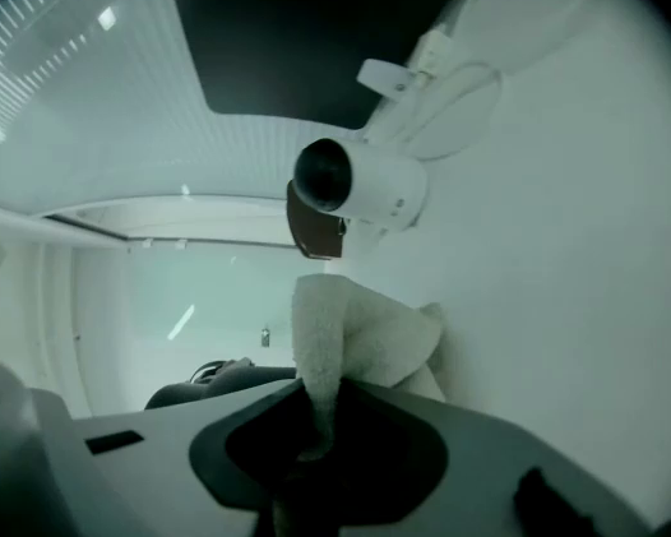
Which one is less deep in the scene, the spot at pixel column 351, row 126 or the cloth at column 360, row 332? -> cloth at column 360, row 332
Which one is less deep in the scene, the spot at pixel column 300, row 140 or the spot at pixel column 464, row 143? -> spot at pixel column 464, row 143
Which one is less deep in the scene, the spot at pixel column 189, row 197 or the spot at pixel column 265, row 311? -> spot at pixel column 189, row 197
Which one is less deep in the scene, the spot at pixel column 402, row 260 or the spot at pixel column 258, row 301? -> spot at pixel column 402, row 260
